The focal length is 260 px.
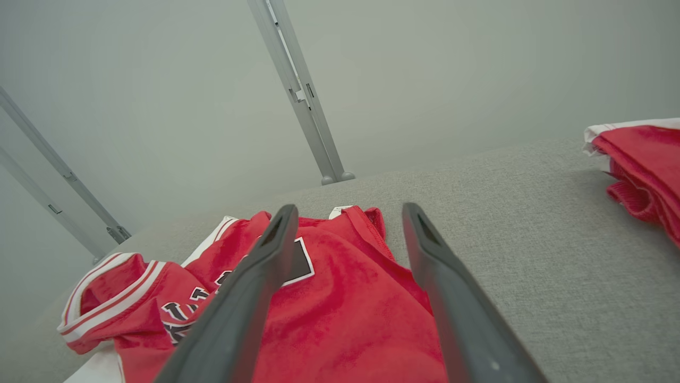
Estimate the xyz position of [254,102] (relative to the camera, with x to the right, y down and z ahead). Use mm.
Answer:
(-236, -238, 717)

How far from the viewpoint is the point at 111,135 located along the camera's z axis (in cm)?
87.0

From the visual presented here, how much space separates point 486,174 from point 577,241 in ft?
0.460

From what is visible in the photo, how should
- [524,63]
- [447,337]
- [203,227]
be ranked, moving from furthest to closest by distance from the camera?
[524,63], [203,227], [447,337]

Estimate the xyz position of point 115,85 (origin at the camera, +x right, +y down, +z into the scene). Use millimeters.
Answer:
(-677, -312, 764)

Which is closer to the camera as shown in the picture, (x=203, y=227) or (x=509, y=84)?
(x=203, y=227)

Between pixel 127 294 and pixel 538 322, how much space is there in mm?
365

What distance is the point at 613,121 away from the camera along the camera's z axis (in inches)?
22.37

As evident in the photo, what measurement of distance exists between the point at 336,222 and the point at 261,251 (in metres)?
0.224

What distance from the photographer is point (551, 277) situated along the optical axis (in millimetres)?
194

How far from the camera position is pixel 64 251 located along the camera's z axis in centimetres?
79.1

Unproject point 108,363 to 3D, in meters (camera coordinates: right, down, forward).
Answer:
(-0.250, 0.186, 0.268)

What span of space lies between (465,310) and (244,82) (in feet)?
2.474

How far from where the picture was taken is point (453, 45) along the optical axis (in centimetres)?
56.0

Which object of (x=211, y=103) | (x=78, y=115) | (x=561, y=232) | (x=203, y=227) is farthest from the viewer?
(x=78, y=115)

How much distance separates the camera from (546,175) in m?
0.294

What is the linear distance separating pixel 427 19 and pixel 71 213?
59.90 inches

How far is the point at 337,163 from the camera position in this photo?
0.771 meters

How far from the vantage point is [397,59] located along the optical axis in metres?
0.595

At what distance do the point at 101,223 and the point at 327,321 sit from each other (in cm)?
137.8

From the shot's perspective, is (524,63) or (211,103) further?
(211,103)

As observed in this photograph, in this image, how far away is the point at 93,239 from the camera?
3.823 ft

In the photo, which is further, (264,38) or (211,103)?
(211,103)
